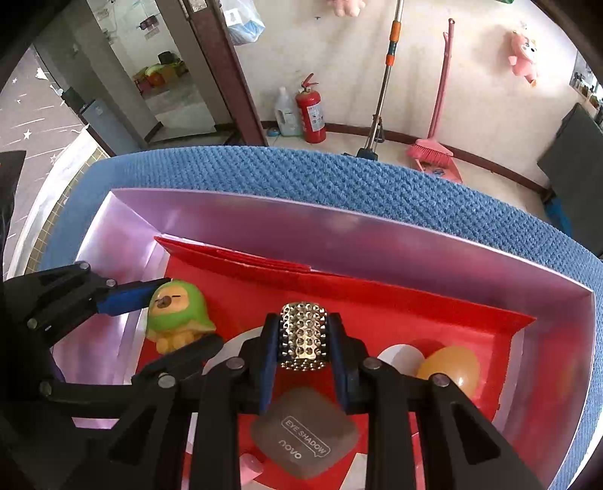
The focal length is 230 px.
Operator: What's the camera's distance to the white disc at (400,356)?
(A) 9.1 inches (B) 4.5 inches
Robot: B
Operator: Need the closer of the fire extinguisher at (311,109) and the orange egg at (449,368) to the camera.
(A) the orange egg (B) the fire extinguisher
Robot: A
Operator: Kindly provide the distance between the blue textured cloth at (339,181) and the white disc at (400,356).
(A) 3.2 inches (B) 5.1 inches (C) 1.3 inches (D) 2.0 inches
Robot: B
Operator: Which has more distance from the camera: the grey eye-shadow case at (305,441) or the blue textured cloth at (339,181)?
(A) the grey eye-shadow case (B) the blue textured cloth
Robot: B
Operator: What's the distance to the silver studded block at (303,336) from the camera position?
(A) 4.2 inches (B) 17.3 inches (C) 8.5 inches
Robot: A
